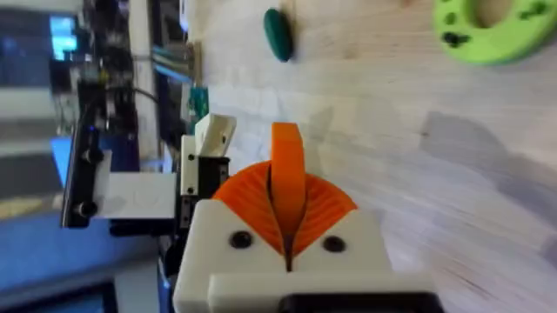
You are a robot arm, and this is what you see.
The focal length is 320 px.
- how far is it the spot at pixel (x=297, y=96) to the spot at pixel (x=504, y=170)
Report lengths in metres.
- Around 0.304 m
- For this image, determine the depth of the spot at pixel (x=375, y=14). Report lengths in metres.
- Around 0.350 m
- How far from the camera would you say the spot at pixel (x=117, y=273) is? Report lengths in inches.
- Around 146.4 in
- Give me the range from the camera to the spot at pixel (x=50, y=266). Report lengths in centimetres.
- Around 347.7 cm
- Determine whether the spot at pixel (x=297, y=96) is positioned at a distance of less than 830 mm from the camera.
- Yes
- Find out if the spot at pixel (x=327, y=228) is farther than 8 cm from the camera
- Yes
